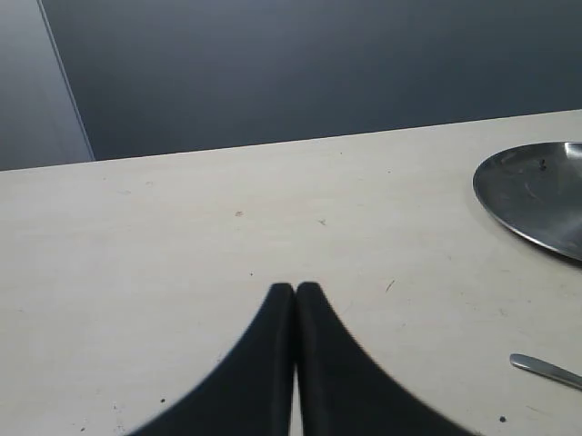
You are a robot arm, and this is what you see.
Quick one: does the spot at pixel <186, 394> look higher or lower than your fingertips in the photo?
lower

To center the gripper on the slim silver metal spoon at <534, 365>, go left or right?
right

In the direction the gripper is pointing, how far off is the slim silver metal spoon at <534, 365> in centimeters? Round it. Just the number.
15

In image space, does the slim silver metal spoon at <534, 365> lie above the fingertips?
no

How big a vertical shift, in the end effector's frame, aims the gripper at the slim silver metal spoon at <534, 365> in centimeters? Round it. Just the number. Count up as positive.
-15

